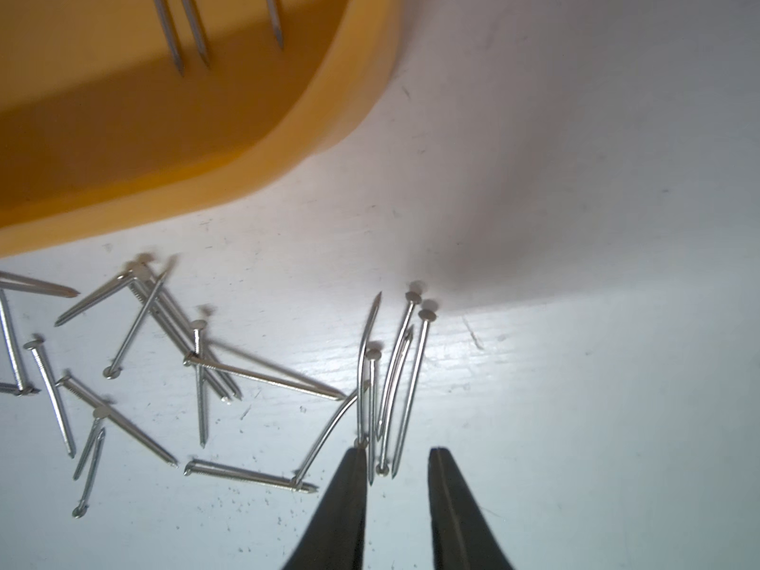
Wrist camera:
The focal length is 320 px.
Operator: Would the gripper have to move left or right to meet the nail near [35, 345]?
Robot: left
